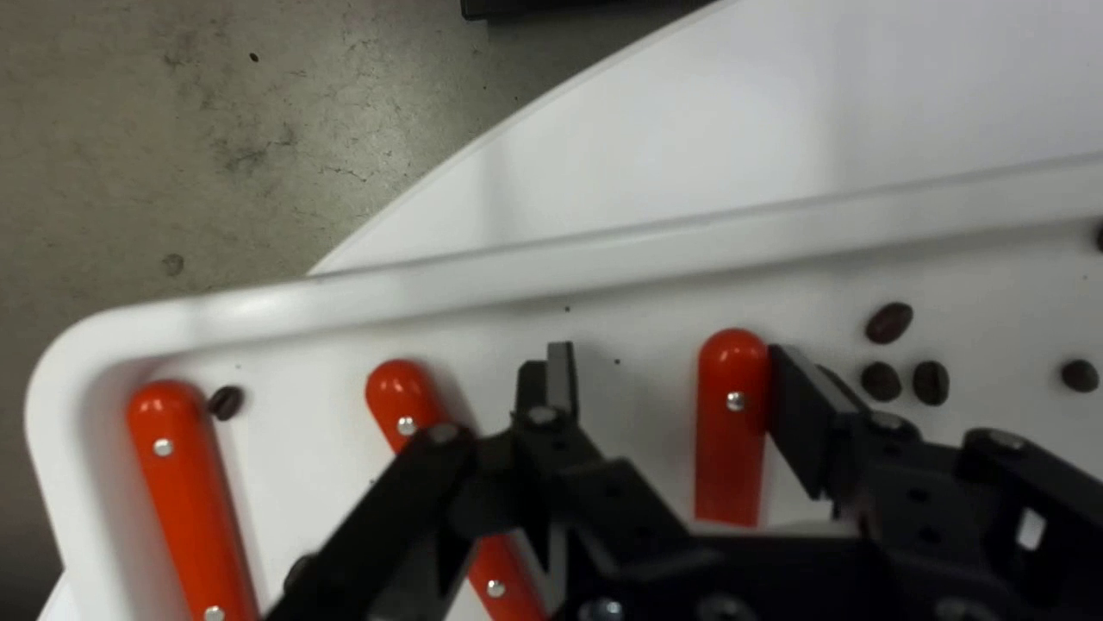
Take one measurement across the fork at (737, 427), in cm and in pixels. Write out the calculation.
Physical size ≈ 1.8 cm
Endpoints: (695, 426), (767, 429)
Apparent size = √((767 - 695)² + (429 - 426)²) = 72 px
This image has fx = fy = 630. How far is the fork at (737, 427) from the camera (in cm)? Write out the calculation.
Depth = focal length × physical size / apparent size = 630 × 1.8 / 72 = 15.8 cm
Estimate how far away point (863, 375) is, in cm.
16.2
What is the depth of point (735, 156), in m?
0.158
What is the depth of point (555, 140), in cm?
15.7
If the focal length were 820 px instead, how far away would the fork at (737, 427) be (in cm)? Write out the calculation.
Depth = focal length × physical size / apparent size = 820 × 1.8 / 72 = 20.5 cm
